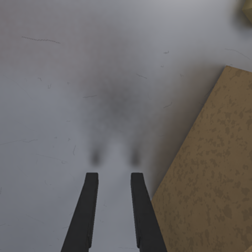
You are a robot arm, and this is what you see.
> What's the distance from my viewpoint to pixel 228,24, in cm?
About 8.2 cm.
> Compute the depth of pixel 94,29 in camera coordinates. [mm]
Somewhere near 80 mm.
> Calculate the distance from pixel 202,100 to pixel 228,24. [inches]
Close to 1.4 in.
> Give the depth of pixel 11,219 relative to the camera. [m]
Roughly 0.141 m.
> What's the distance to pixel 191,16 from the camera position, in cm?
About 8.0 cm from the camera.
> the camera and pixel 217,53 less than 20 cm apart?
yep
